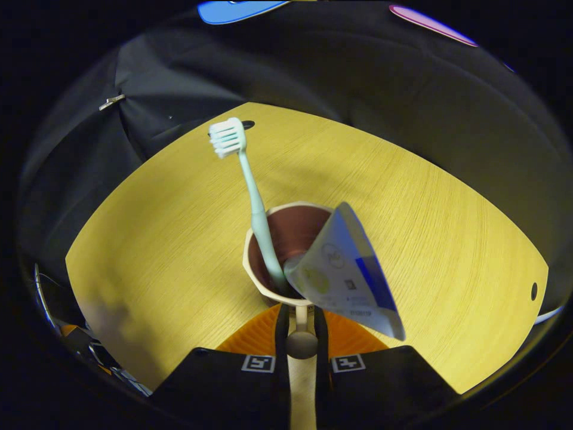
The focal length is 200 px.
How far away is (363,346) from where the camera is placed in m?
0.070

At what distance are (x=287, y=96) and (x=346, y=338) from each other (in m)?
0.505

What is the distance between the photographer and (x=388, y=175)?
27.7cm

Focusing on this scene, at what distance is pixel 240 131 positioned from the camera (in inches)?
3.96

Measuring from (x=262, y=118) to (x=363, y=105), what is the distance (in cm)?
24.5

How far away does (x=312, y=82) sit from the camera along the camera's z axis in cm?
30.2

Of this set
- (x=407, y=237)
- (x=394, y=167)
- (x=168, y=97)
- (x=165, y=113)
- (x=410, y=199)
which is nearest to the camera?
(x=407, y=237)

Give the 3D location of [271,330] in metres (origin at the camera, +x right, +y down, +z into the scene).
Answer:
(-0.010, 0.077, 0.094)

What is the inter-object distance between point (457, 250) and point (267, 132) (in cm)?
42.7

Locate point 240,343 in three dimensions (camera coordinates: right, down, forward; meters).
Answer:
(-0.025, 0.076, 0.077)

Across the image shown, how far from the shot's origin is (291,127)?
380 mm

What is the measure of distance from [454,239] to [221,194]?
0.361 metres

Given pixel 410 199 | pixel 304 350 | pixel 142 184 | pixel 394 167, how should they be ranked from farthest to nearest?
pixel 142 184 → pixel 394 167 → pixel 410 199 → pixel 304 350

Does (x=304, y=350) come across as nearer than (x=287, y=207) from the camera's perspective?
Yes

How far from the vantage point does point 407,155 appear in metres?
0.305

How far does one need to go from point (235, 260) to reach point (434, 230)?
0.270 meters

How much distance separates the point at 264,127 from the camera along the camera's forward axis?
391 mm

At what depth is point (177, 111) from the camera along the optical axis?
1.574ft

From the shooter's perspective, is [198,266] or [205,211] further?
[205,211]

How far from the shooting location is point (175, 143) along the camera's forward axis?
1.349ft

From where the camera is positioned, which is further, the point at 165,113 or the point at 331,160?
the point at 165,113

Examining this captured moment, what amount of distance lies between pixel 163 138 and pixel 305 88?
59.3 centimetres

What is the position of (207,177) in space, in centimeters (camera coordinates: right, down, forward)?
(-13.8, -7.4, 30.9)
